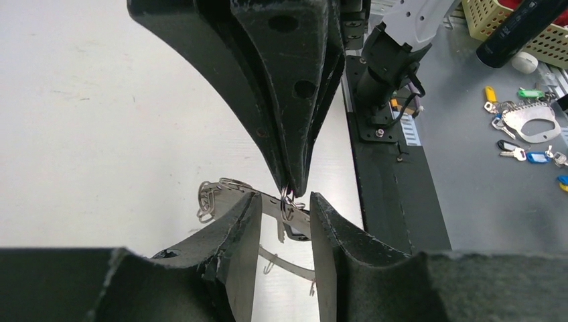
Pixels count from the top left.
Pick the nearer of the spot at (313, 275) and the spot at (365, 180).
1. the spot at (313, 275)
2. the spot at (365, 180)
1
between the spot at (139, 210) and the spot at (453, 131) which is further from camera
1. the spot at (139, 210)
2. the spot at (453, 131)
2
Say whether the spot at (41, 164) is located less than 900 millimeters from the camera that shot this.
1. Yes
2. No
1
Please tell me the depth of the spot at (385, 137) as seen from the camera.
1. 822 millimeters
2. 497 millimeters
2
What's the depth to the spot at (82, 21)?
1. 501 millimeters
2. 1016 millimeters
1
